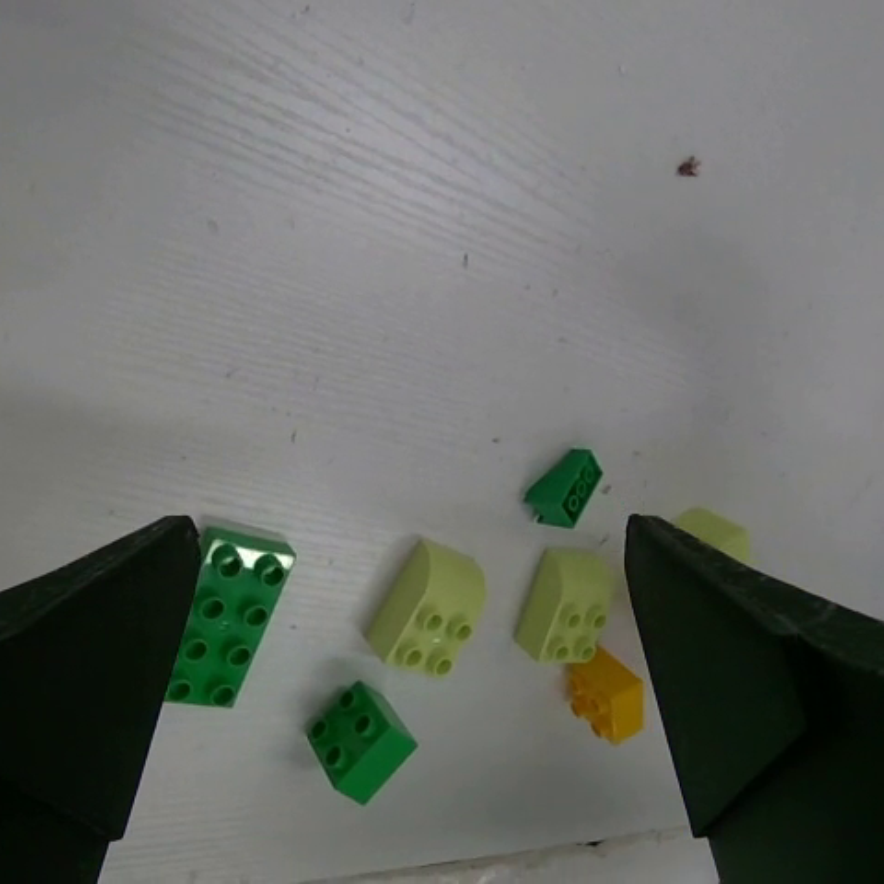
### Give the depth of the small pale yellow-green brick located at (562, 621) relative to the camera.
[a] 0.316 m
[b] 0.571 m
[a]

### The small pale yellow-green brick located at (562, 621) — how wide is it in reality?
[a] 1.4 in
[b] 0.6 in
[a]

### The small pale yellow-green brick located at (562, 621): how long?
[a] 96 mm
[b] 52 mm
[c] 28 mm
[b]

